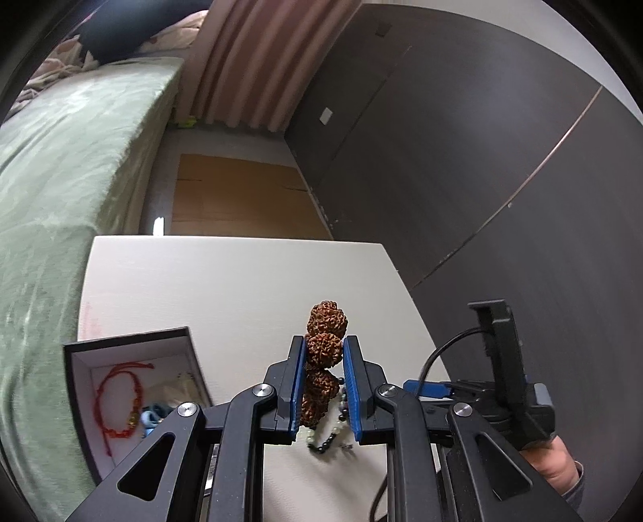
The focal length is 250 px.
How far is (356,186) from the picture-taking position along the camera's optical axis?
98.5 cm

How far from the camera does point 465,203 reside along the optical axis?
604 millimetres

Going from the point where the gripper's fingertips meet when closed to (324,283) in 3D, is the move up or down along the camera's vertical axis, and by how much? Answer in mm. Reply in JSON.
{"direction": "up", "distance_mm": 29}

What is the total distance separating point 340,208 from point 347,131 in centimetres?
38.2

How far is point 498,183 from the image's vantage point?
509mm

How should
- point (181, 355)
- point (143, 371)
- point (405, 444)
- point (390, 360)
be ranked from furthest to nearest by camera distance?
point (390, 360) → point (181, 355) → point (143, 371) → point (405, 444)

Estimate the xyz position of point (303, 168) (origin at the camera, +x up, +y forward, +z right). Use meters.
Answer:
(0.647, 1.341, -0.117)

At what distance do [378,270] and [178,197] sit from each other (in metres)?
0.873

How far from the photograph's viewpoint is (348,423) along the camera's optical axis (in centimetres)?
22.0

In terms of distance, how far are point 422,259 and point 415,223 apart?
121mm

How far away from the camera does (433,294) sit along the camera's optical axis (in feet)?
2.338

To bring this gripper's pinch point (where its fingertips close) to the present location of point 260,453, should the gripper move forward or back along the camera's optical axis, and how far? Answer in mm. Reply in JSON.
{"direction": "back", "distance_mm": 75}

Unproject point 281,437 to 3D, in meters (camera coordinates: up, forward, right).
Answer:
(-0.050, 0.065, -0.013)

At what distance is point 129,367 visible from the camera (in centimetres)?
15.0

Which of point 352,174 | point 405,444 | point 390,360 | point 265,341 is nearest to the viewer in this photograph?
point 405,444

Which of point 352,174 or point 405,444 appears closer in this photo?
point 405,444

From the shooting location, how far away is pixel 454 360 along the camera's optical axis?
640 millimetres

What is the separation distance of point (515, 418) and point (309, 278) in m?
0.270

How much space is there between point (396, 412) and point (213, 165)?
128.3cm

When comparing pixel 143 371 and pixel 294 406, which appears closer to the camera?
pixel 294 406

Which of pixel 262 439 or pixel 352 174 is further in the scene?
pixel 352 174

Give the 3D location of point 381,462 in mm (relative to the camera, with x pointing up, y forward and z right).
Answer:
(-195, 206, 62)

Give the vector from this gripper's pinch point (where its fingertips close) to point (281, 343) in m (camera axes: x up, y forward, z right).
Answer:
(-0.031, 0.112, -0.042)

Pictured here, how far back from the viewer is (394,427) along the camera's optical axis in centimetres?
6.5

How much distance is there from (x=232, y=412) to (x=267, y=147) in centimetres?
159.6

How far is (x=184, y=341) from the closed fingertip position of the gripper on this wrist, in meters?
0.109

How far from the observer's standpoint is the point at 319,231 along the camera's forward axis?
3.645 ft
